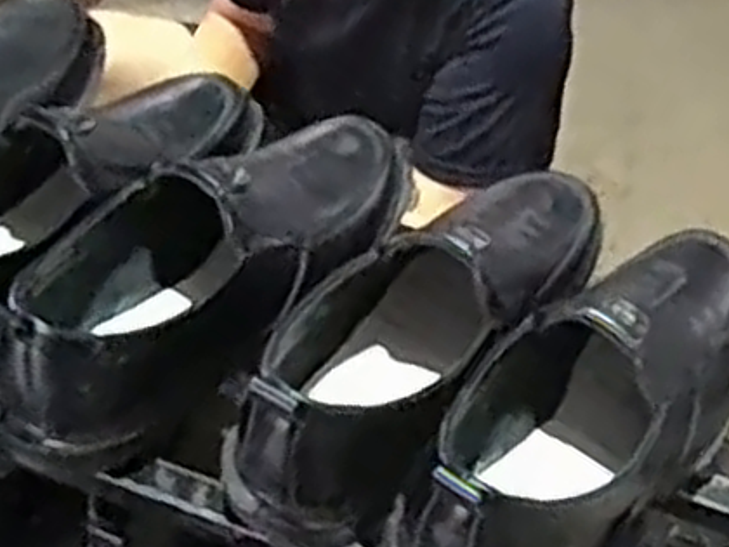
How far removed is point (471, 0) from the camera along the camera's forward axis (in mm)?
1264

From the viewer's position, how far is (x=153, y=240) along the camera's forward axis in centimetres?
63.6

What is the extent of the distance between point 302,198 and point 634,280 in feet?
0.581

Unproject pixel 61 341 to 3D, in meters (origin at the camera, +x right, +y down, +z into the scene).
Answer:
(-0.133, 0.030, 0.546)

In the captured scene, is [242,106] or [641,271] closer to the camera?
[641,271]

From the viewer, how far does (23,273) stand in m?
0.576

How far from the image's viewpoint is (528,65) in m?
1.291

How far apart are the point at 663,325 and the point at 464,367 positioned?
0.137 m

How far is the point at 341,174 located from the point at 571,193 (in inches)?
4.96

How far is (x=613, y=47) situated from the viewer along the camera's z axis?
97.25 inches

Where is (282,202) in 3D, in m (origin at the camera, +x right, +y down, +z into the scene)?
(-0.042, -0.037, 0.627)

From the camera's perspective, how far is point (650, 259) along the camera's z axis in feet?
2.071

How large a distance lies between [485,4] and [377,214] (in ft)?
2.069

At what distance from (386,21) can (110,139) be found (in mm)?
770

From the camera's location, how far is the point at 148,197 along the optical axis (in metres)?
0.623

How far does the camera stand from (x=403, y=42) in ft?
4.470

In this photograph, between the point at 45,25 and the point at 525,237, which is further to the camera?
the point at 45,25

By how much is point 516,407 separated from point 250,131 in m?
0.238

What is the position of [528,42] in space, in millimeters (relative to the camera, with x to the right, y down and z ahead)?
(172, -242, 1270)

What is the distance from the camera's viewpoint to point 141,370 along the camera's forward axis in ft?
1.855
